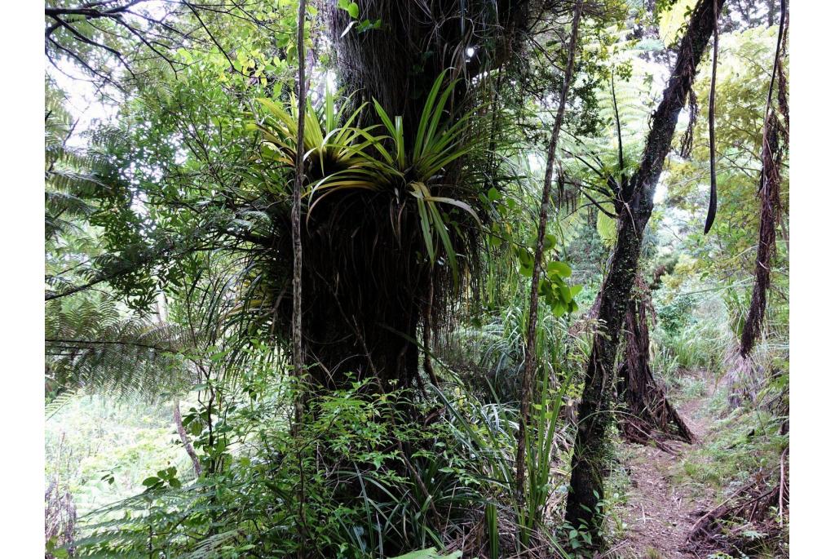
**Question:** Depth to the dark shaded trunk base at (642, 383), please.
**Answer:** 4.4 m

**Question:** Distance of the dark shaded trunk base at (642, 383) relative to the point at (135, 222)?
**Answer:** 3.7 m

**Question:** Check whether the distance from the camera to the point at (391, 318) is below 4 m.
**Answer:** yes

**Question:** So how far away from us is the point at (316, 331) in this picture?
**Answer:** 2.4 m

